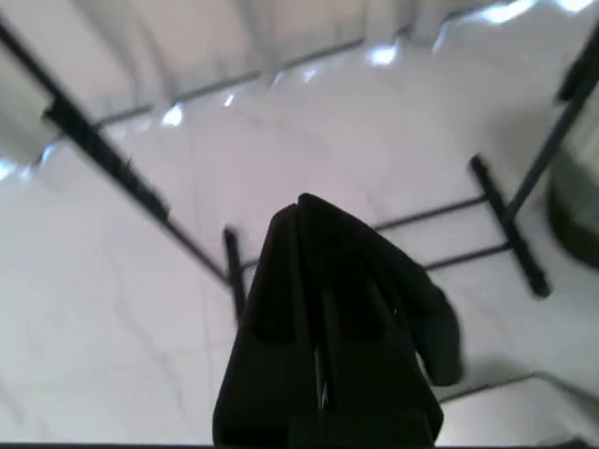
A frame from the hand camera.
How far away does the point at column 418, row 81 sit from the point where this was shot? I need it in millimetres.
1343 millimetres
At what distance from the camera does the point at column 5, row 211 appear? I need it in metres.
1.35 metres
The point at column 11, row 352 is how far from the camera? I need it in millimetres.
1126 millimetres
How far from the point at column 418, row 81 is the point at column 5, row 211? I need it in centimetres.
149 centimetres
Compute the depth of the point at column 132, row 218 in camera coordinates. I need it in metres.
1.27 metres
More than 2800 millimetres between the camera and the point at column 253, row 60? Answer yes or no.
No
